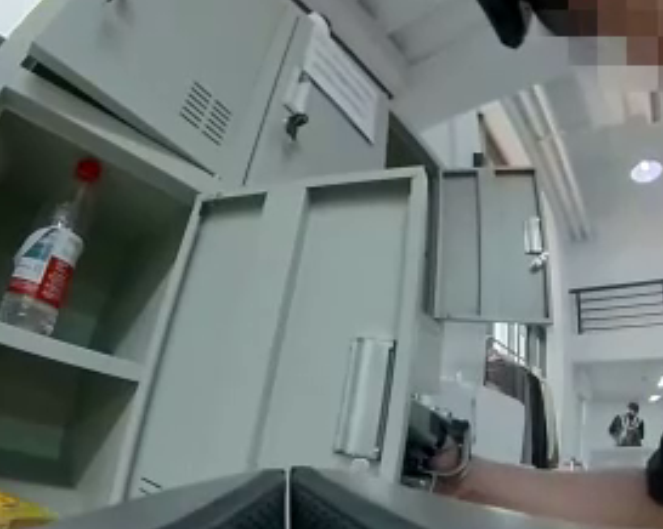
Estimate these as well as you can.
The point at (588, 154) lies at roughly 4.532 metres from the camera.
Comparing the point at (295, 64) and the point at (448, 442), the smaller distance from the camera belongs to the point at (448, 442).
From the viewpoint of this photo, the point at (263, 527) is 0.085 metres away.
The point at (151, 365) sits 0.336 metres from the camera.
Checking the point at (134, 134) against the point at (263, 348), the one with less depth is the point at (263, 348).
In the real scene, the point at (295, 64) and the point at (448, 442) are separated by 0.598 metres, point to point.
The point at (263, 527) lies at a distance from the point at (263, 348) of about 0.219 metres.
